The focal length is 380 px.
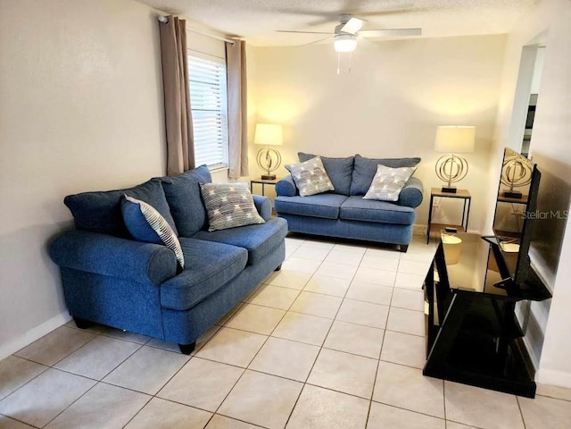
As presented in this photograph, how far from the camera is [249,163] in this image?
5215 millimetres

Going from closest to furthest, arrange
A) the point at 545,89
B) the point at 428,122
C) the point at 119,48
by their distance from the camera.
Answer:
the point at 545,89, the point at 119,48, the point at 428,122

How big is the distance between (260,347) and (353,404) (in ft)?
2.25

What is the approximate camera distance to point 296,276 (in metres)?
3.42

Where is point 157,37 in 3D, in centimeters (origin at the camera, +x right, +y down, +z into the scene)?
(-110, -151, 329)

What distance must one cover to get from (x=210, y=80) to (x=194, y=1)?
50.0 inches

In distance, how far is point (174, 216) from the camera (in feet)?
9.98

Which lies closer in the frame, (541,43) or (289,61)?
(541,43)

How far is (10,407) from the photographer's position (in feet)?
6.12

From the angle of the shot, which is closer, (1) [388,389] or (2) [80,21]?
(1) [388,389]

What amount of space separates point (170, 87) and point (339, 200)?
82.2 inches

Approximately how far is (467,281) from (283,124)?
3.59m

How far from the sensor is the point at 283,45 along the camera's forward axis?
4.93 m

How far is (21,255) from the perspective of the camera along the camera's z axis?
2.31 metres

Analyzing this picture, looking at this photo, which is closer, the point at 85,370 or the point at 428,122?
the point at 85,370

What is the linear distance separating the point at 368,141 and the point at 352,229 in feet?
4.38

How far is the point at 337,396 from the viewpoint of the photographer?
1968 mm

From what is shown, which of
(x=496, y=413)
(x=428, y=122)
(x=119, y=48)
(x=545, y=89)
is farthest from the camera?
(x=428, y=122)

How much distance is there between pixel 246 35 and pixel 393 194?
7.88 ft

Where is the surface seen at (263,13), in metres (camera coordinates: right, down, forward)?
(-0.19, -1.76, 3.39)

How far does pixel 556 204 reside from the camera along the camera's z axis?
80.5 inches

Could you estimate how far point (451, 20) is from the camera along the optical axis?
11.6ft

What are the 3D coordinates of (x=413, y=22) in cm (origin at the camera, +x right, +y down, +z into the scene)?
(121, -180, 362)
